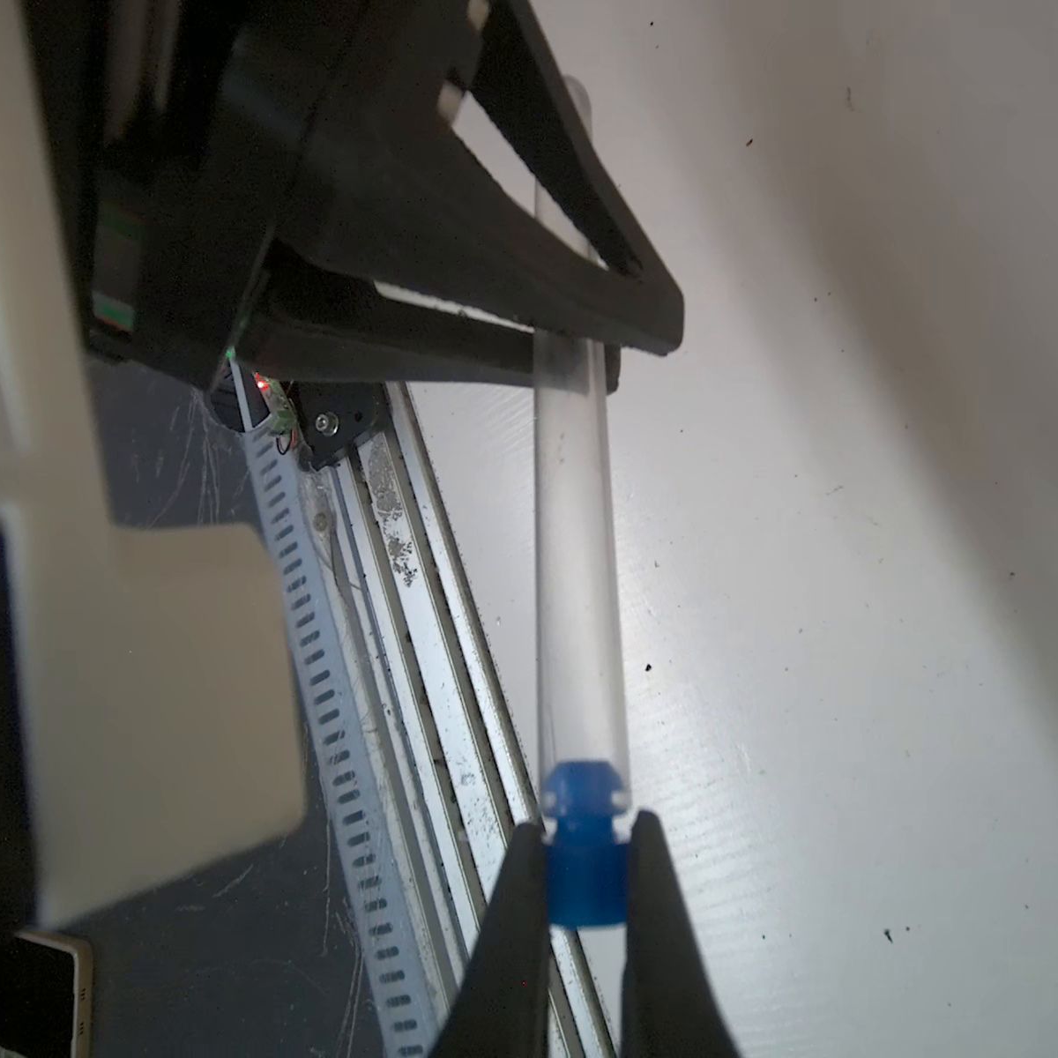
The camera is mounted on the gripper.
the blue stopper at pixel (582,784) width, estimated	1.1 cm.
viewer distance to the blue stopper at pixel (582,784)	9.3 cm.
